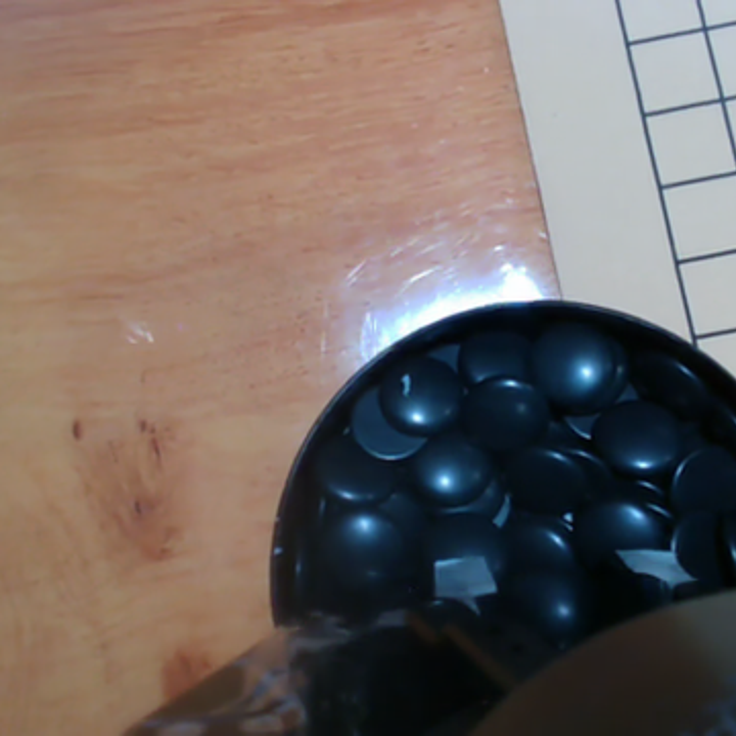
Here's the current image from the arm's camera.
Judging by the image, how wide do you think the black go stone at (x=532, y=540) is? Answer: The width across the black go stone at (x=532, y=540) works out to 16 millimeters.
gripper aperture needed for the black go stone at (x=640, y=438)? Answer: The breadth of the black go stone at (x=640, y=438) is about 21 millimeters.
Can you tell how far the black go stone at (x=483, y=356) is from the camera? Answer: The distance between the lens and the black go stone at (x=483, y=356) is 233 millimeters.
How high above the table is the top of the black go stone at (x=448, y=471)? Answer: The top of the black go stone at (x=448, y=471) is 34 millimeters above the table.
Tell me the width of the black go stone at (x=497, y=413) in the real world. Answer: The breadth of the black go stone at (x=497, y=413) is about 21 millimeters.
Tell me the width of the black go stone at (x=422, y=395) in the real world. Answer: The black go stone at (x=422, y=395) measures 20 millimeters across.
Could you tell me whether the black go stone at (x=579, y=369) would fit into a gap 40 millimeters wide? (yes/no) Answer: Yes.
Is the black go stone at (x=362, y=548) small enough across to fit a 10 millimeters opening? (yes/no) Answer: No.
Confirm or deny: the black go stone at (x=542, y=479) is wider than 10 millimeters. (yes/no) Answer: Yes.
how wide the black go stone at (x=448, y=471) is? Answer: The real width of the black go stone at (x=448, y=471) is roughly 18 millimeters.
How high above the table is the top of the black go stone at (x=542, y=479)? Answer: The top of the black go stone at (x=542, y=479) is 36 millimeters above the table.
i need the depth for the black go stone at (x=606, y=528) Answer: In camera coordinates, the black go stone at (x=606, y=528) has a depth of 228 millimeters.
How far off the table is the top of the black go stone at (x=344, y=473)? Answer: The top of the black go stone at (x=344, y=473) is 39 millimeters above the table.
